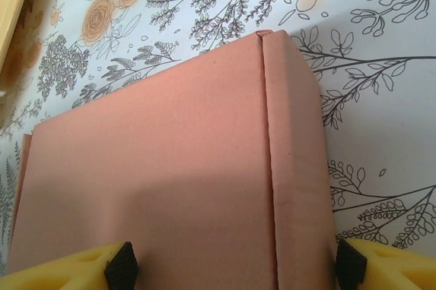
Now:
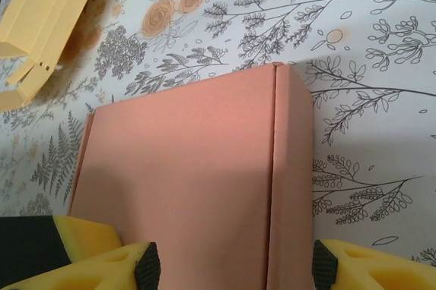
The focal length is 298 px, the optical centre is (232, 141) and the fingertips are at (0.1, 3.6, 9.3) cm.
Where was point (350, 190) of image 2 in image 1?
[357, 207]
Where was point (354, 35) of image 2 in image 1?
out of view
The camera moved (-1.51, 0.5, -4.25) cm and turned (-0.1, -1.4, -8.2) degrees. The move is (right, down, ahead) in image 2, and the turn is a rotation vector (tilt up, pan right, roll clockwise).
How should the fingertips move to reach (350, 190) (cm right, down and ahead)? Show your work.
Match in image 1: (357, 207)
Lens distortion: small
With the camera's turn undone = (357, 207) rotated by (0.1, 1.4, 8.2) degrees = (355, 225)
Parallax in y = 225 - 190 = 35 px
Pixels from centre = 225 - 141 = 84 px
Depth = (focal length · move down - pixels from centre · move ahead) / parallax = (298 · 0.5 - 84 · (-4.25)) / 35 = (149 - (-357)) / 35 = 506 / 35 = 14.5 cm
Right of the camera = (x - centre x) · depth / focal length = (350 - 232) · 14.5 / 298 = 5.7 cm
Down from the camera = (y - centre y) · depth / focal length = (190 - 141) · 14.5 / 298 = 2.4 cm
Offset = (right, down, depth) - fingertips = (5.7, 2.4, 14.5) - (0.1, 3.6, 9.3) = (5.6, -1.2, 5.2) cm
If I closed now, would that point be between the fingertips? no
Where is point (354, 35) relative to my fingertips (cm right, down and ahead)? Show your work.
Match in image 1: out of view, so can't triangulate
Depth by eye ≈ 16.3 cm
Right of the camera = (x - centre x) · depth / focal length = (354 - 232) · 16.3 / 298 = 6.7 cm
Down from the camera = (y - centre y) · depth / focal length = (35 - 141) · 16.3 / 298 = -5.8 cm
Offset = (right, down, depth) - fingertips = (6.7, -5.8, 16.3) - (0.1, 3.6, 9.3) = (6.6, -9.4, 7.0) cm
If I closed now, would that point be between the fingertips? no
